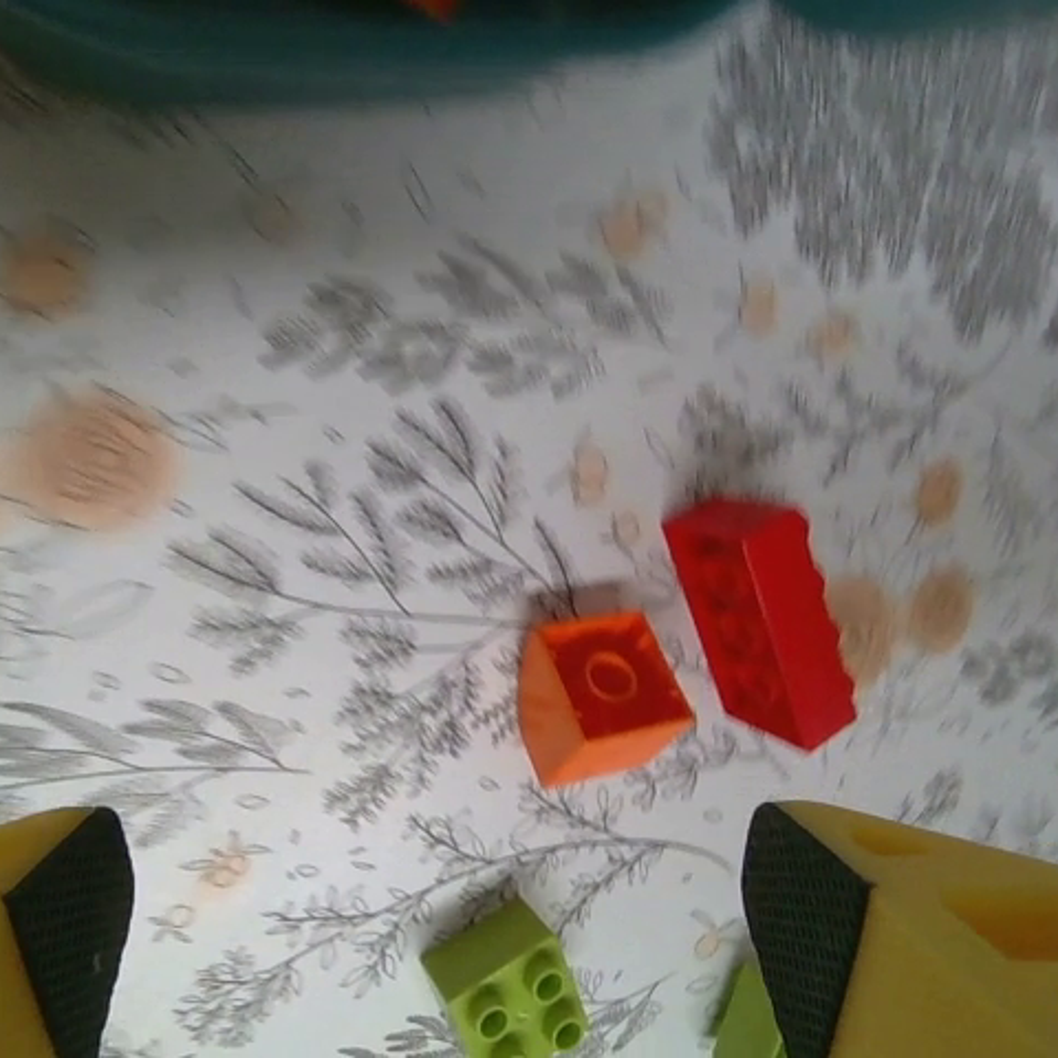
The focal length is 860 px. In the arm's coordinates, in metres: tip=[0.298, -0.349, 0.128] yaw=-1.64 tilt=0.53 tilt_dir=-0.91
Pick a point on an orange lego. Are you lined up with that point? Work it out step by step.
Orange lego: pixel (600, 695)
Spot straight below the gripper: (239, 637)
Error right in the image ≈ 0.080 m
Error up in the image ≈ -0.018 m
Image right, in the arm's axes = (cos(yaw), sin(yaw)) = (cos(-1.64), sin(-1.64)) = (-0.069, -0.998)
Image up, in the arm's axes = (-sin(yaw), cos(yaw)) = (0.998, -0.069)
Move = error right * image right + error up * image up = 0.080 * (-0.069, -0.998) + (-0.018) * (0.998, -0.069) = (-0.023, -0.079) m
Target = tip + move = (0.298, -0.349) + (-0.023, -0.079) = (0.275, -0.428) m
Length of the move = sqrt((-0.023)^2 + (-0.079)^2) = 0.082 m
Lined up (within 0.02 m)? 0.082 >= 0.02, so no
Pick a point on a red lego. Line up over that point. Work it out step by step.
Red lego: pixel (748, 571)
Spot straight below the gripper: (239, 637)
Error right in the image ≈ 0.119 m
Error up in the image ≈ 0.009 m
Image right, in the arm's axes = (cos(yaw), sin(yaw)) = (cos(-1.64), sin(-1.64)) = (-0.069, -0.998)
Image up, in the arm's axes = (-sin(yaw), cos(yaw)) = (0.998, -0.069)
Move = error right * image right + error up * image up = 0.119 * (-0.069, -0.998) + 0.009 * (0.998, -0.069) = (0.001, -0.119) m
Target = tip + move = (0.298, -0.349) + (0.001, -0.119) = (0.299, -0.468) m
Length of the move = sqrt(0.001^2 + (-0.119)^2) = 0.119 m
Lined up to begin with (within 0.02 m)? 0.119 >= 0.02, so no
